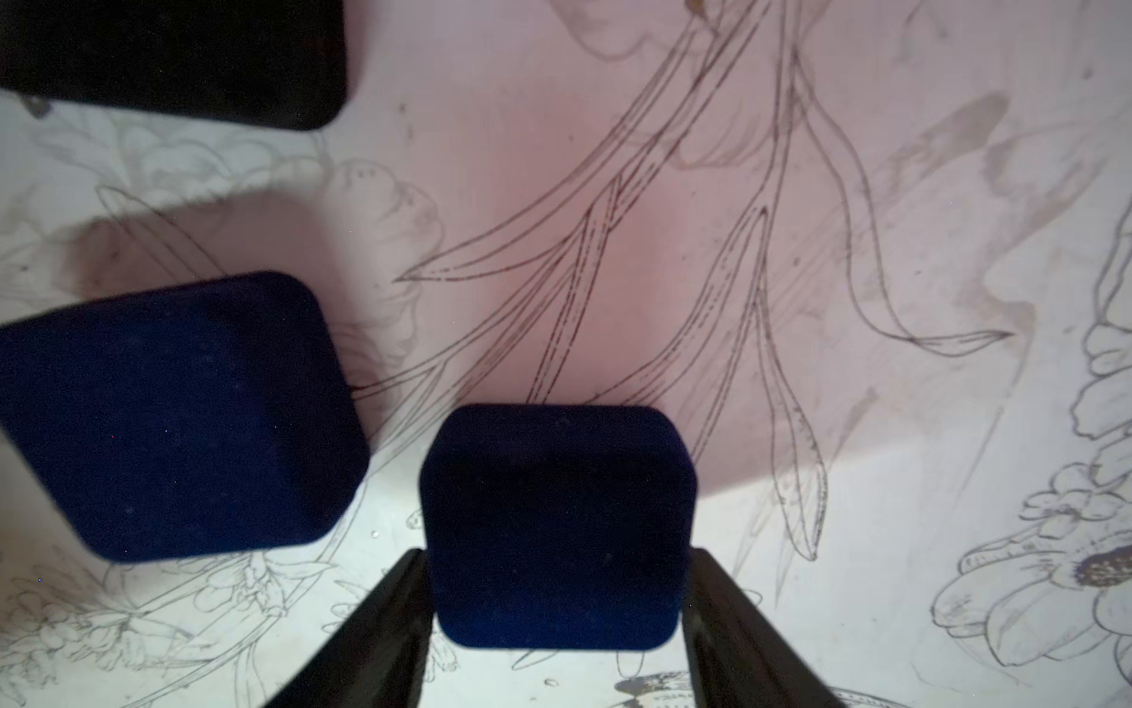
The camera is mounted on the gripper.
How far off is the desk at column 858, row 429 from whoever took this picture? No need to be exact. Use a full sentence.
The desk appears at a camera distance of 10 cm.
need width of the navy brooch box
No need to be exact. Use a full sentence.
The navy brooch box has a width of 6 cm.
